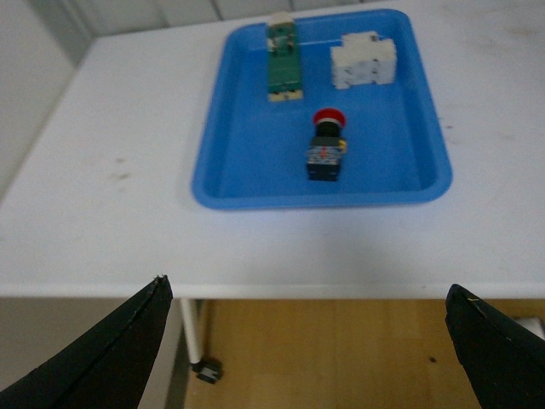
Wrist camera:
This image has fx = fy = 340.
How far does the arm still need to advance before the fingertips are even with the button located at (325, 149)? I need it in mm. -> About 267 mm
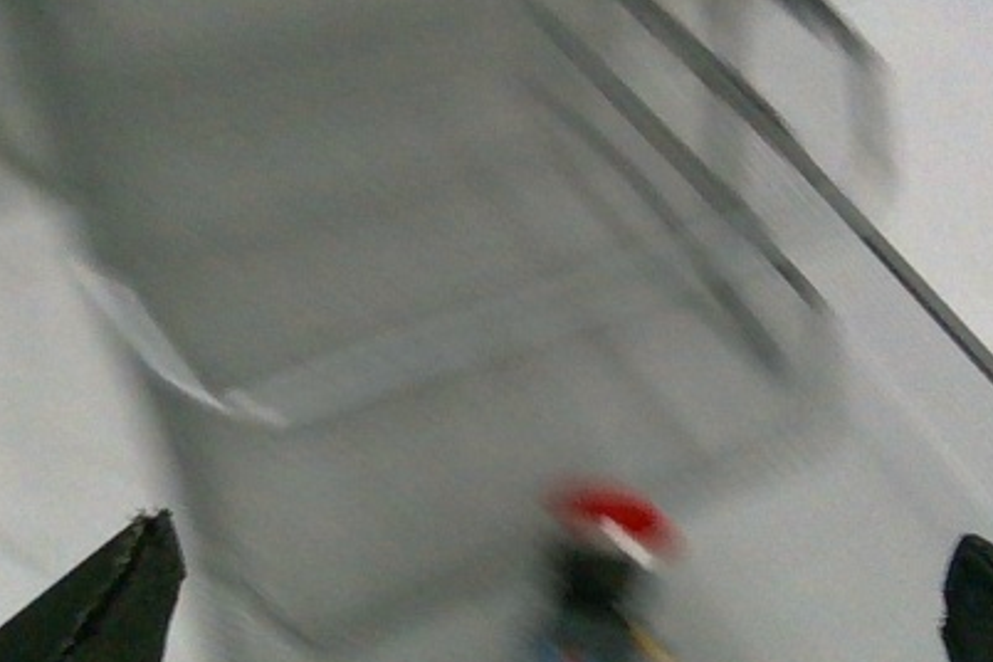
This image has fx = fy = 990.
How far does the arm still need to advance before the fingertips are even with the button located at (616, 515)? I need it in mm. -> About 156 mm
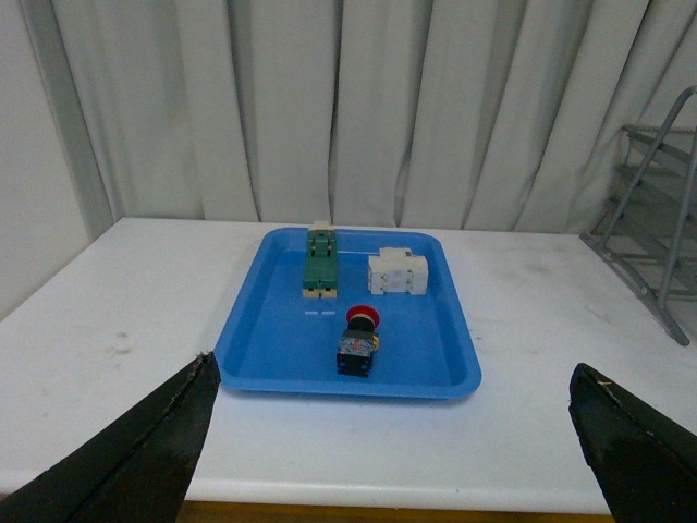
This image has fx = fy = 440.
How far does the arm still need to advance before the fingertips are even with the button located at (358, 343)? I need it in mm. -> About 269 mm
